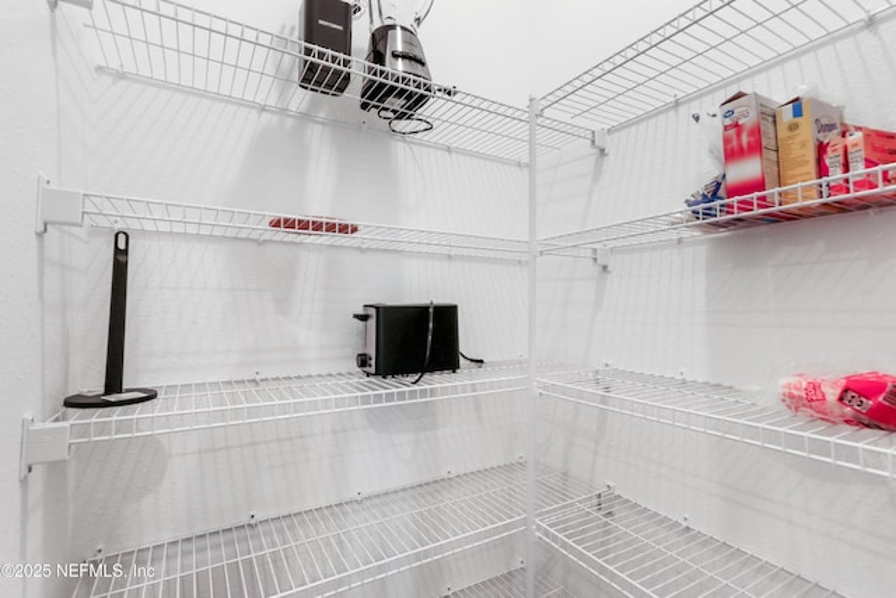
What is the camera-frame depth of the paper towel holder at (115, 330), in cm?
73.6
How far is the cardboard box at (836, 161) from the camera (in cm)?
62.4
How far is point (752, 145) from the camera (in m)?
0.71
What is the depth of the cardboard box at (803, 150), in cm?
66.7
